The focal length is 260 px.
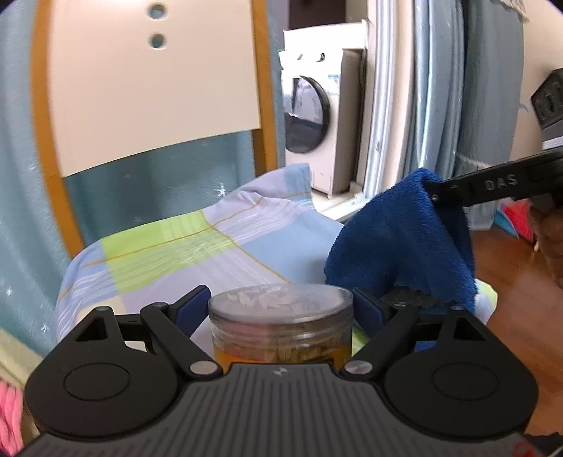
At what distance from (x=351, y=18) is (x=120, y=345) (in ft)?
7.428

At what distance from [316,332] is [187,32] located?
0.414 metres

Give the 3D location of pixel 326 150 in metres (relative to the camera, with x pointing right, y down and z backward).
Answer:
(0.239, -0.438, -1.362)

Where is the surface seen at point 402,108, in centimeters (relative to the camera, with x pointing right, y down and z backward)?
(57.7, -59.3, -107.2)

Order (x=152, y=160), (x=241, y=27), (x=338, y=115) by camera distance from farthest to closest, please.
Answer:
(x=338, y=115)
(x=152, y=160)
(x=241, y=27)

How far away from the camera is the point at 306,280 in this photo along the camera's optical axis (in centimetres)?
29.8

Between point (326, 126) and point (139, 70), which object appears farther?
point (326, 126)

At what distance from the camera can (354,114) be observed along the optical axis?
1248mm

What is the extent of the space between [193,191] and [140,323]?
447mm

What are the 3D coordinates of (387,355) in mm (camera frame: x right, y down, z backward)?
(29, 35, -64)

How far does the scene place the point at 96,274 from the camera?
11.05 inches

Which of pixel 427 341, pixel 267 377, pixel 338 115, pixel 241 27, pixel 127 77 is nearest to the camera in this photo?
pixel 267 377

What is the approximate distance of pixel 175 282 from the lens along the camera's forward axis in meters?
0.288

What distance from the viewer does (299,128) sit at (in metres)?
1.456

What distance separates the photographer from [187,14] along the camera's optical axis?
0.898ft

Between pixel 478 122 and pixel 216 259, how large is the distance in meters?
1.517

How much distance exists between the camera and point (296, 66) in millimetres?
1292

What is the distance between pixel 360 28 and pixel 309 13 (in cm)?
60.8

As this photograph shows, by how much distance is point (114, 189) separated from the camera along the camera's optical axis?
435 mm

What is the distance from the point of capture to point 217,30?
31.3 centimetres

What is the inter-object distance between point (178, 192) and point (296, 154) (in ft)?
3.852

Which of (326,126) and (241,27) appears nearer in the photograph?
(241,27)

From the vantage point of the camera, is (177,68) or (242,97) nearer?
(177,68)
